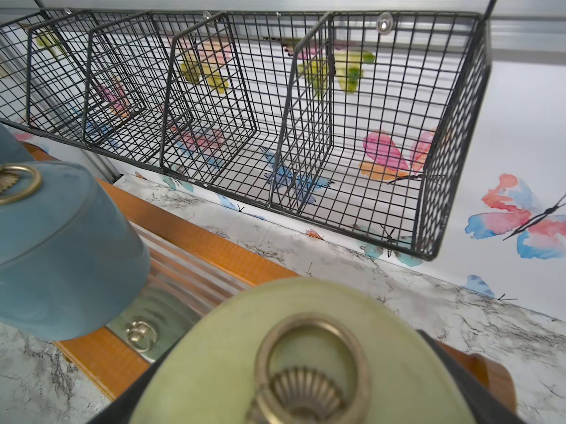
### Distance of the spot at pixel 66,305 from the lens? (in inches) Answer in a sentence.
The spot at pixel 66,305 lies at roughly 5.3 inches from the camera.

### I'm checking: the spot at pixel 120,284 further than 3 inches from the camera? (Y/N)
Y

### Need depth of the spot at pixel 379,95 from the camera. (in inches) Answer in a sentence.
Looking through the camera, the spot at pixel 379,95 is about 10.2 inches away.

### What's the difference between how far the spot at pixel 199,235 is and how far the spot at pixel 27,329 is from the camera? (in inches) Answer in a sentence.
The range offset of the spot at pixel 199,235 beyond the spot at pixel 27,329 is 2.2 inches.

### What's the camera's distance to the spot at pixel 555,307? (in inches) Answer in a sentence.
Looking through the camera, the spot at pixel 555,307 is about 13.8 inches away.

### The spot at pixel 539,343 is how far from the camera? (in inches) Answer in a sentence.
As far as I can tell, the spot at pixel 539,343 is 13.8 inches from the camera.

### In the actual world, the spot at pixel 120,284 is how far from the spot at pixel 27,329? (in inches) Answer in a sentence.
The estimated distance from the spot at pixel 27,329 to the spot at pixel 120,284 is 1.8 inches.

